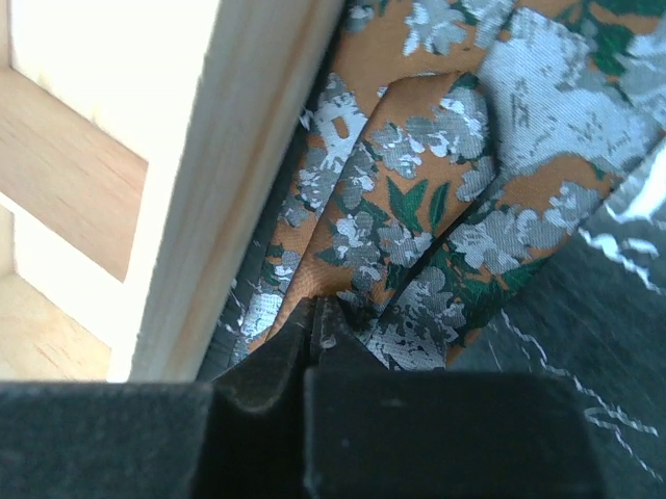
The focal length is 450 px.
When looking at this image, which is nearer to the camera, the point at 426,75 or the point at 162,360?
the point at 426,75

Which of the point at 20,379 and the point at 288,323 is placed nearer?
the point at 288,323

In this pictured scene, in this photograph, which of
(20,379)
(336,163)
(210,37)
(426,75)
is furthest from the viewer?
(20,379)

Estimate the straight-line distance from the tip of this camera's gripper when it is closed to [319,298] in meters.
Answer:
0.009

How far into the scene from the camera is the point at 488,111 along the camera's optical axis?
10.7 cm

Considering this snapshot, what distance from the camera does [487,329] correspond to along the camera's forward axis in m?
0.131

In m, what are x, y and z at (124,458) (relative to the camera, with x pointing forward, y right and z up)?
(0.030, -0.014, -0.014)

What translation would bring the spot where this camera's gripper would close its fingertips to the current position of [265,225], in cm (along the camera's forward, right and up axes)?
(0.3, -1.7, 2.7)

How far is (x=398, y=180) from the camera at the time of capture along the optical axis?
0.397ft

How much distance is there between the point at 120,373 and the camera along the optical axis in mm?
133

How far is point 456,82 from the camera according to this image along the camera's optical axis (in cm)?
10.6

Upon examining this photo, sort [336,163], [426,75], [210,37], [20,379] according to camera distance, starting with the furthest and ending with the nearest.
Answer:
1. [20,379]
2. [336,163]
3. [426,75]
4. [210,37]

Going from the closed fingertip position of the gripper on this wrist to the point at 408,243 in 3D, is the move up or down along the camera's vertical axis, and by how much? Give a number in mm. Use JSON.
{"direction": "up", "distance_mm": 21}

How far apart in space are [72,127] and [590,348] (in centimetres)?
17.5

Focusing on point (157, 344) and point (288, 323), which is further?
point (157, 344)

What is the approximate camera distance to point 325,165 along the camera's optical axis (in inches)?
5.22

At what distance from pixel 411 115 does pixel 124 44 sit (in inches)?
3.68

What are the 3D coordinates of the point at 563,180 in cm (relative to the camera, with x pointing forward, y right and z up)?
(10.6, 5.5, 1.6)

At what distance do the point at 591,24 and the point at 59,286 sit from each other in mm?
228

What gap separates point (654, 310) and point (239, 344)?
14.0 centimetres

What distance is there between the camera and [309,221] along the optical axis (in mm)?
143

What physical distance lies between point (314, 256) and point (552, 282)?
0.069 m

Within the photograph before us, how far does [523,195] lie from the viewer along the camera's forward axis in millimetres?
111

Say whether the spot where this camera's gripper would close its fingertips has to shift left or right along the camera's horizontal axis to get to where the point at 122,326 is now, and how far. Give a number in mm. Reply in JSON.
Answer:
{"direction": "left", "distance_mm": 51}

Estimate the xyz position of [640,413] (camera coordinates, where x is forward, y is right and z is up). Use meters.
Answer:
(0.122, 0.085, -0.045)

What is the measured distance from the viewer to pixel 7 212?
0.665ft

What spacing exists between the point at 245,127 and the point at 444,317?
0.078 metres
